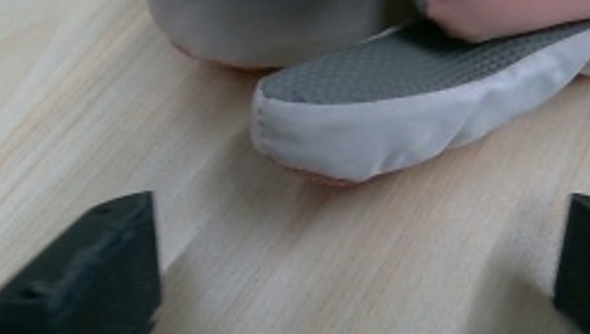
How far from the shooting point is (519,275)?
0.104 metres

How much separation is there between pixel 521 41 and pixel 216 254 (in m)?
0.074

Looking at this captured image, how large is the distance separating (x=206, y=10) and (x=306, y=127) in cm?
3.9

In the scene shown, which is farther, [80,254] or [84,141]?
[84,141]

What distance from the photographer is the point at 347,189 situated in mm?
115

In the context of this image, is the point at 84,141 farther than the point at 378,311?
Yes

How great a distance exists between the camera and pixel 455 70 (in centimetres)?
9.4

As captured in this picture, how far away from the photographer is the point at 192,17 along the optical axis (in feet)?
0.366

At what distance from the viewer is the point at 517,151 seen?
0.389 feet

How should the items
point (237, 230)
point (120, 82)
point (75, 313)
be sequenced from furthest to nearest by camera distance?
point (120, 82)
point (237, 230)
point (75, 313)

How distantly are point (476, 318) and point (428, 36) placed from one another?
0.185 feet

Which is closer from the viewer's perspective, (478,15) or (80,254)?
(80,254)

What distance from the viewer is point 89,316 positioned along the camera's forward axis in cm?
6.7

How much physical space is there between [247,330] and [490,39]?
0.238 feet

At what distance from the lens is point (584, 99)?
12.6 cm

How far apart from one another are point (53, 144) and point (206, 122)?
0.036 meters

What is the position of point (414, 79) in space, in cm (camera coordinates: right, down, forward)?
(2.1, -1.5, 9.3)

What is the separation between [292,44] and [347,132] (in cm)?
3.3

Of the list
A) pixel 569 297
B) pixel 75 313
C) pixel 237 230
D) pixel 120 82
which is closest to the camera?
pixel 75 313

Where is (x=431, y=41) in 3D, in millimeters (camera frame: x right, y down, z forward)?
(26, -24, 101)

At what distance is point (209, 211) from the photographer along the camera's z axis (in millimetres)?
113

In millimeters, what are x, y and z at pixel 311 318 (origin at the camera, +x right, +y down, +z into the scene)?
(3, 30, 101)

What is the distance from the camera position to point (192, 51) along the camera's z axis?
117 mm
